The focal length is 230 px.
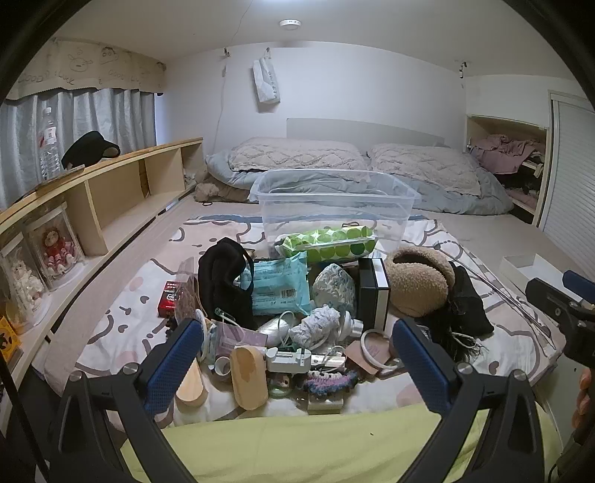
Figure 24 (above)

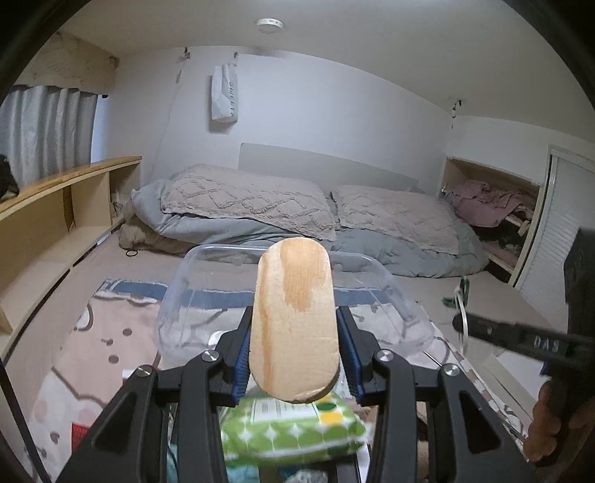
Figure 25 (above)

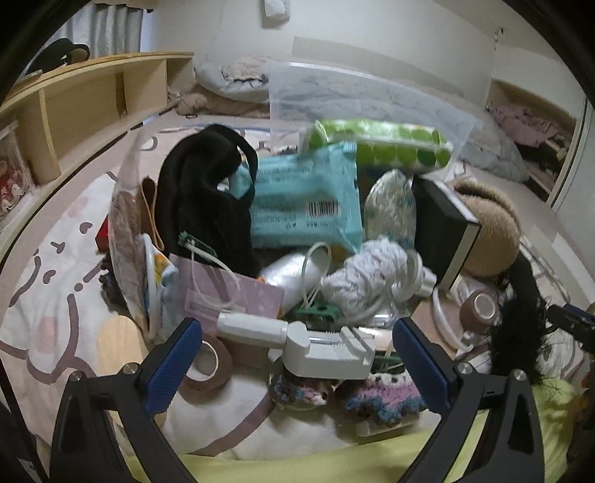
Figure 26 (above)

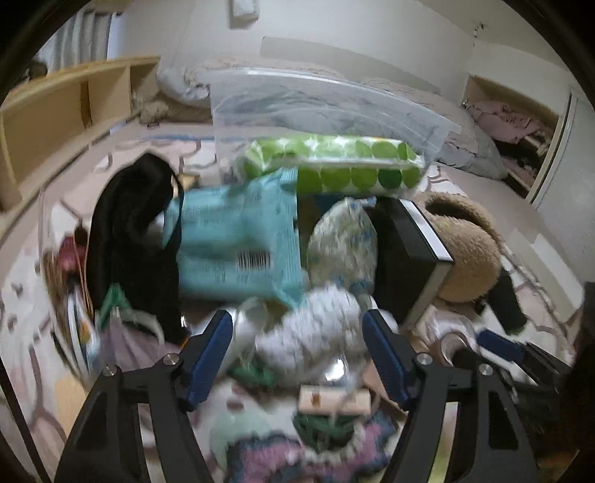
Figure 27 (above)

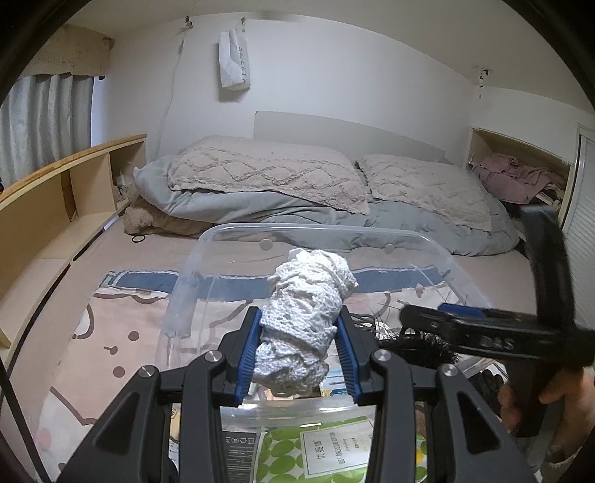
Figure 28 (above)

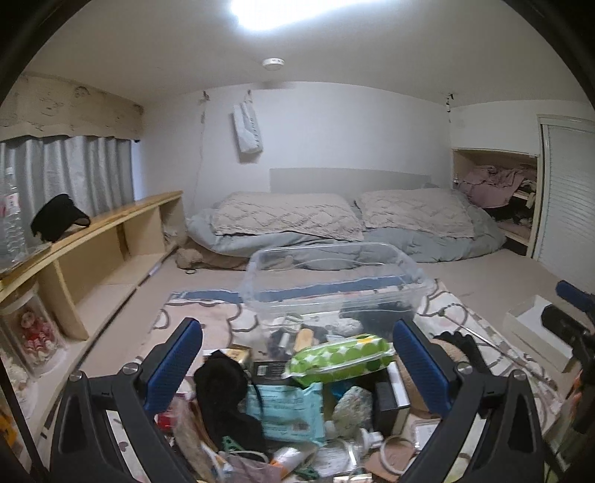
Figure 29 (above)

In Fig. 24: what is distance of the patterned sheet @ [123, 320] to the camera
The depth is 34.5cm.
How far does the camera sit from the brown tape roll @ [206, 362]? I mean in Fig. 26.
It's about 14.8cm away.
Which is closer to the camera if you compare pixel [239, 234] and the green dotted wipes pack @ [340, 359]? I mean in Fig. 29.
The green dotted wipes pack @ [340, 359] is closer.
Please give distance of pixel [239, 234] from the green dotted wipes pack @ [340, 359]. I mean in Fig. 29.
I'd say 74.3cm.
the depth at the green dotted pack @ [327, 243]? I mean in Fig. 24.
Approximately 38.9cm.
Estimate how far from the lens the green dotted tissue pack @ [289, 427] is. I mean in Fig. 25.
Its depth is about 18.9cm.
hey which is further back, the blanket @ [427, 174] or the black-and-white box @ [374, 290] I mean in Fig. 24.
The farther one is the blanket.
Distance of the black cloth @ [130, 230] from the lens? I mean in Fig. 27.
It's roughly 15.4cm from the lens.
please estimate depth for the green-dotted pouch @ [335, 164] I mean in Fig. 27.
Its depth is about 17.8cm.
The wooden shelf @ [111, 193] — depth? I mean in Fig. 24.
The depth is 77.2cm.
